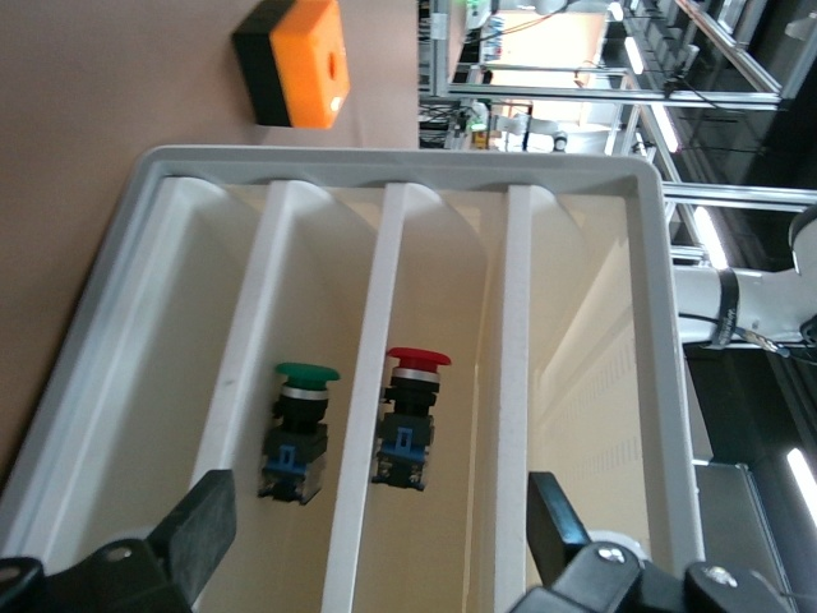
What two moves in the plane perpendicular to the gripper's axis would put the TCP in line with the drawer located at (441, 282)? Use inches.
The offset is 1.2 in to the right and 2.6 in up.
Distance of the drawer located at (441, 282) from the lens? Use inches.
The drawer located at (441, 282) sits about 14.4 in away.
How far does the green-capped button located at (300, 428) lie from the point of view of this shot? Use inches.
Its depth is about 11.3 in.
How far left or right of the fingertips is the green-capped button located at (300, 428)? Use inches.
Around 2.2 in to the left.
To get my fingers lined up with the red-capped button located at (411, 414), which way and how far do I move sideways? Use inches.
0.4 in to the right, roughly.
